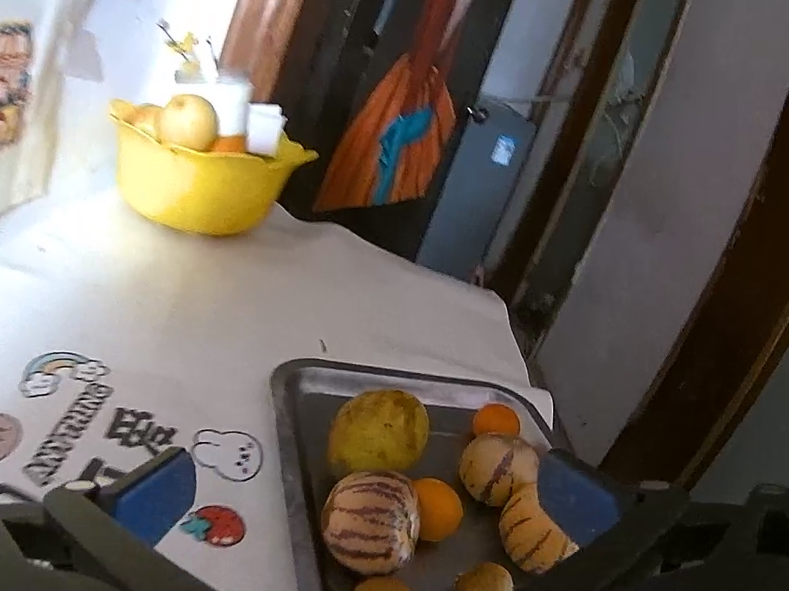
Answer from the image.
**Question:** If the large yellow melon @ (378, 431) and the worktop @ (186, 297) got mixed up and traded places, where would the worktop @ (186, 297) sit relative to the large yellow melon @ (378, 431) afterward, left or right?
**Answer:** right

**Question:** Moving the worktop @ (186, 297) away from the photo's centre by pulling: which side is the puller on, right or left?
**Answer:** left

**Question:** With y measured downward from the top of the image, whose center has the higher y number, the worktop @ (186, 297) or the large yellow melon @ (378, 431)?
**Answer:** the large yellow melon

